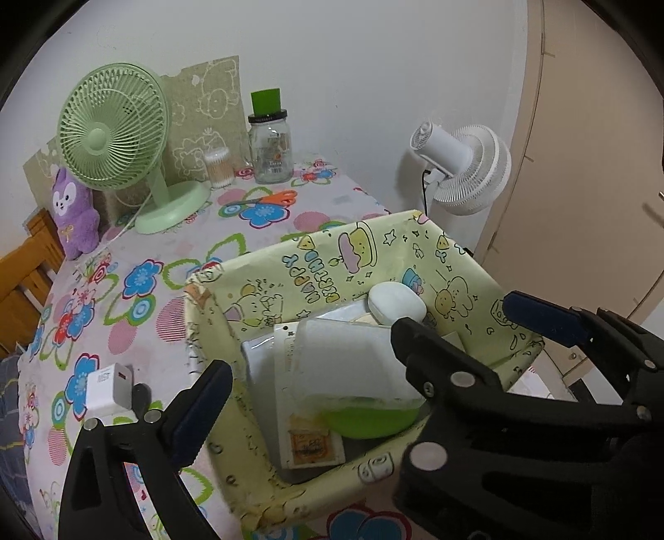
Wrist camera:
Q1. Please tell me the depth of the green bowl located at (x=369, y=420) as seen from the camera.
A1. Approx. 151mm.

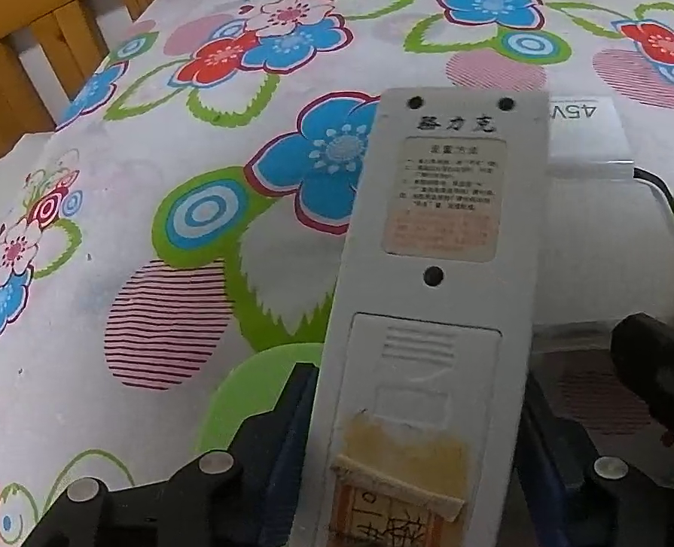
Q2. Please tell me the depth of the table located at (x=164, y=198) as seen from the camera.
A2. Approx. 203mm.

